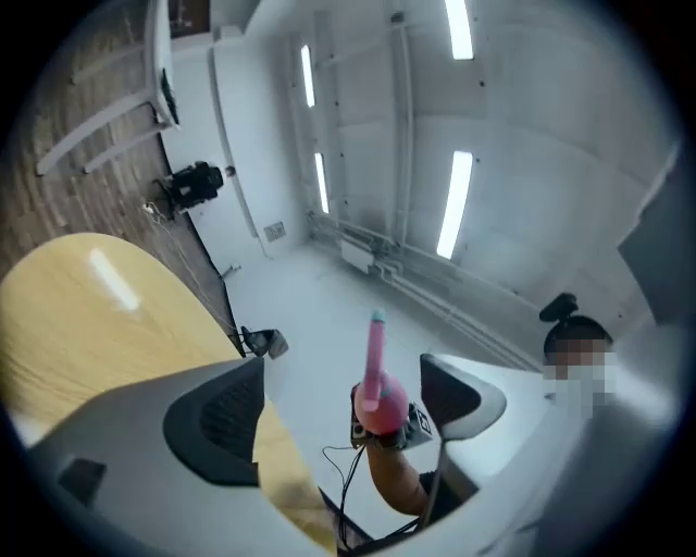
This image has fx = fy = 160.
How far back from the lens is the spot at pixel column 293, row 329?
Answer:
374.3 centimetres.
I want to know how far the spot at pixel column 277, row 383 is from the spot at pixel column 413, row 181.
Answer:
Best guess: 520.7 centimetres.
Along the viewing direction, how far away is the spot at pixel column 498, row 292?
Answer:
The depth is 290.8 centimetres.
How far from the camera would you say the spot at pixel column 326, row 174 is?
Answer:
Estimated at 463.3 centimetres.
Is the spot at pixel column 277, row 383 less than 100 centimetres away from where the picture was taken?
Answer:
no
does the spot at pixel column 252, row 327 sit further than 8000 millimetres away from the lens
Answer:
no
